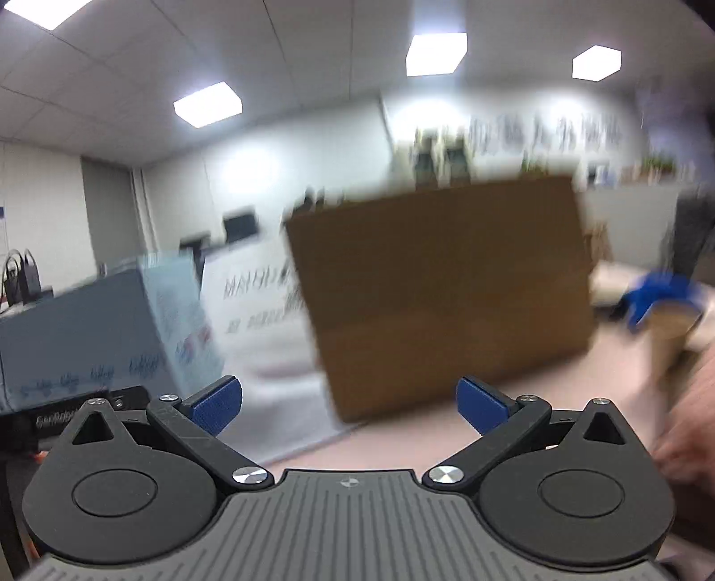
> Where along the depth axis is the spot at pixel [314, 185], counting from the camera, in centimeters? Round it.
About 392cm.
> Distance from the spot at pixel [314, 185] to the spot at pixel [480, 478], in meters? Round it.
About 4.14m.
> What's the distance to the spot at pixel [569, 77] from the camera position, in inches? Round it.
About 129in.
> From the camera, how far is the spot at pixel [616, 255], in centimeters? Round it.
About 245cm.
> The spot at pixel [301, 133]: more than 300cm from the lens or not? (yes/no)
Yes.
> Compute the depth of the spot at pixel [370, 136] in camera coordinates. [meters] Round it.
About 3.80m.
